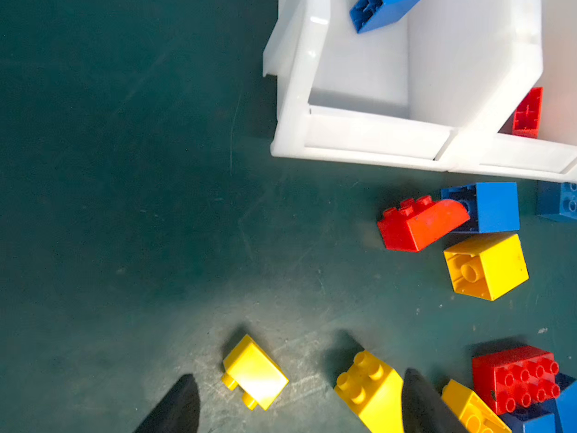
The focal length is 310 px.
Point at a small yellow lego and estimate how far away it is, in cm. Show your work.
Location: (254, 371)
Opposite edges: (229, 353), (276, 398)
Apparent size = √((276 - 229)² + (398 - 353)²) = 65 px
Physical size ≈ 3.4 cm
Distance from the camera = focal length × physical size / apparent size = 310 × 3.4 / 65 = 16.2 cm
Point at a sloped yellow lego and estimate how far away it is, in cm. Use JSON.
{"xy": [371, 396], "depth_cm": 17.7}
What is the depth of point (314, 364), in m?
0.20
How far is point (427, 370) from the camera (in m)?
0.23
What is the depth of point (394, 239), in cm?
20.3
